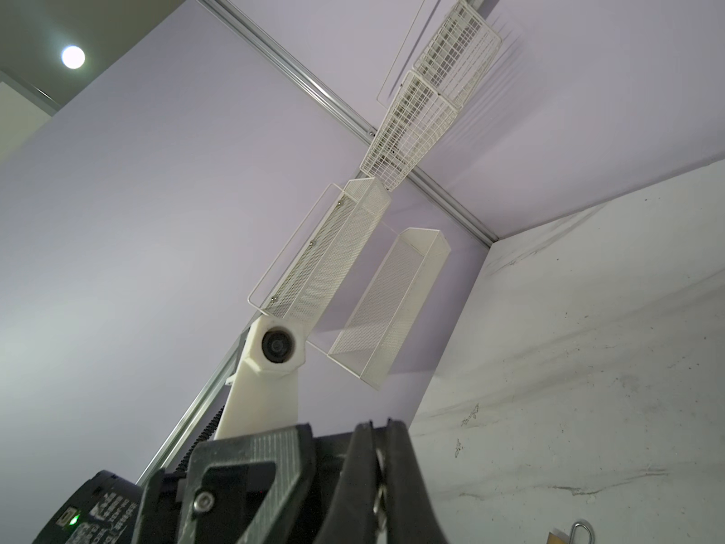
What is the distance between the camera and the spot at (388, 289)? The depth is 28.3 in.
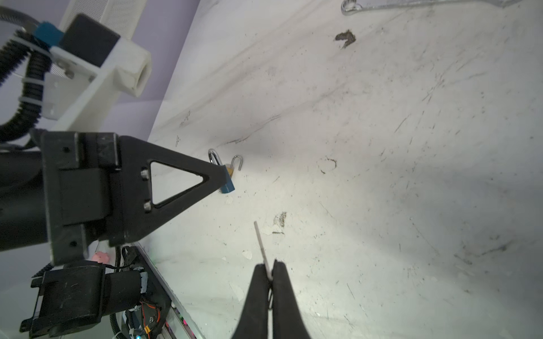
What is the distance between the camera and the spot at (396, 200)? The depth is 7.2 in.
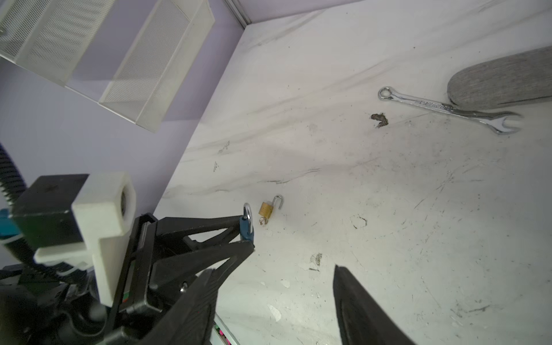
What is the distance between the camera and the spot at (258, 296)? The depth is 13.6 in.
